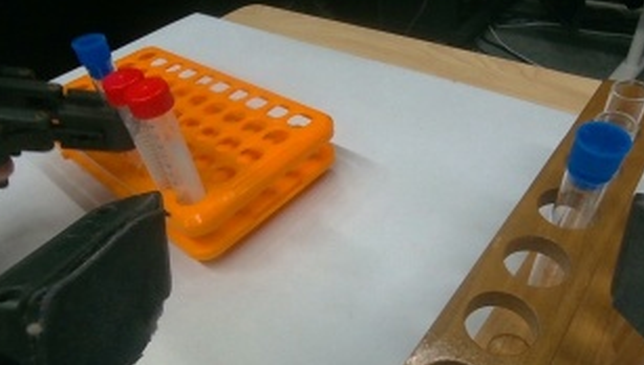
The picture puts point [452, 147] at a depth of 0.34m.
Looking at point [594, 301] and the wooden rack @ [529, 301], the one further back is point [594, 301].
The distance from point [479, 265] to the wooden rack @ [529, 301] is 0.02m.
